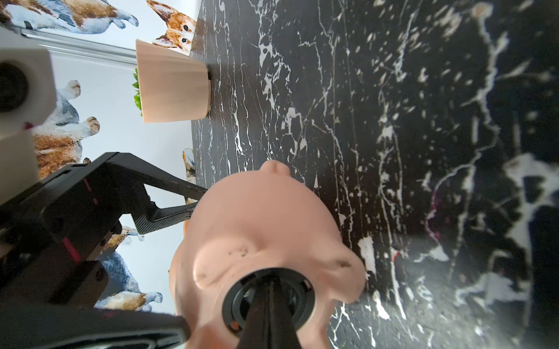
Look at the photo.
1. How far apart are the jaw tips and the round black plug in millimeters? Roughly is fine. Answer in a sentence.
From the fingertips, the distance to the round black plug comes to 21mm.
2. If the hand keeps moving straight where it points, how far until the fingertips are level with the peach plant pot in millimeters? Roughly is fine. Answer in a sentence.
Depth-wise, along the approach, the peach plant pot lies in front of the fingers by 313mm.
